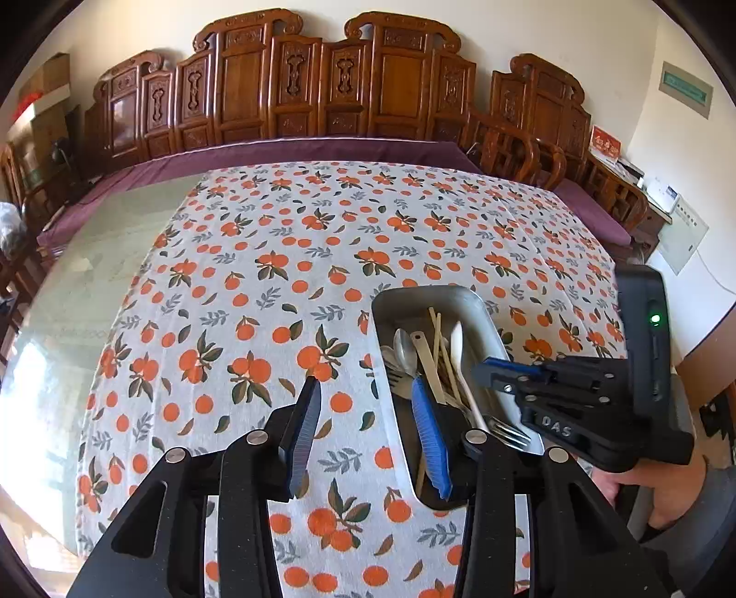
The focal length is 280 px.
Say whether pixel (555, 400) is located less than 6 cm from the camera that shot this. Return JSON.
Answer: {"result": false}
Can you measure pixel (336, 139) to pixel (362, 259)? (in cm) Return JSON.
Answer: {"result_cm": 91.0}
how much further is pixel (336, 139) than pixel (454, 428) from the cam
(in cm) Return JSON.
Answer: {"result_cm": 93.0}
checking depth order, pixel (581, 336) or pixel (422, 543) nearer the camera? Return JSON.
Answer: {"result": "pixel (422, 543)"}
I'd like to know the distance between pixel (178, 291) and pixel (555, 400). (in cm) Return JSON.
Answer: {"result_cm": 42.1}
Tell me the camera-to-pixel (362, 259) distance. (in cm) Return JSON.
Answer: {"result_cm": 38.7}
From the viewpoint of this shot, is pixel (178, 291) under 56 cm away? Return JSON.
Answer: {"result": true}
